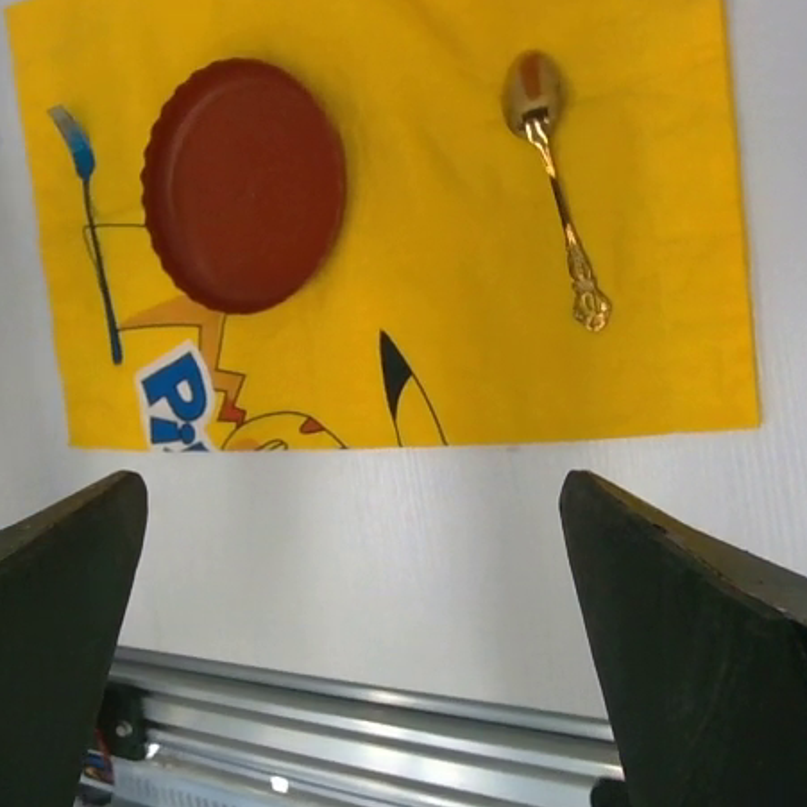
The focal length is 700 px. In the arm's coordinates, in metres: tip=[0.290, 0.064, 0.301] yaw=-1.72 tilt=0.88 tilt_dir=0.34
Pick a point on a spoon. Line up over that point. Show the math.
Spoon: at (534, 90)
Where the gripper would land: (604, 372)
Offset right in the picture ~ -0.044 m
Offset up in the picture ~ 0.159 m
Picture right, in the arm's axes = (cos(yaw), sin(yaw)) = (cos(-1.72), sin(-1.72)) = (-0.149, -0.989)
Picture up, in the arm's axes = (-sin(yaw), cos(yaw)) = (0.989, -0.149)
Move = offset right * picture right + offset up * picture up = -0.044 * (-0.149, -0.989) + 0.159 * (0.989, -0.149) = (0.164, 0.020) m
Target = tip + move = (0.290, 0.064) + (0.164, 0.020) = (0.454, 0.084) m
Distance to move = sqrt(0.164**2 + 0.020**2) = 0.165 m
Lined up before the move (within 0.02 m)? 0.165 >= 0.02, so no
